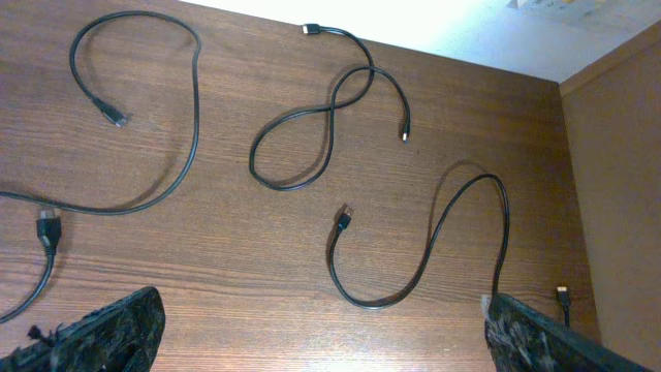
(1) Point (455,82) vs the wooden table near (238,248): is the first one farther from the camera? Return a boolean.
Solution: True
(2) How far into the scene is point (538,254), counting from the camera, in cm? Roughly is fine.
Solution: I'd say 54cm.
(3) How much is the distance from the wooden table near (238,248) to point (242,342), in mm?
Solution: Close to 113mm.
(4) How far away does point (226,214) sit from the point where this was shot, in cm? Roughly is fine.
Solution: It's 44cm away.
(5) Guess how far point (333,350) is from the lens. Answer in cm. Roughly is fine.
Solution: I'd estimate 43cm.
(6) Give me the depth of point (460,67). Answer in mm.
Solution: Close to 608mm.
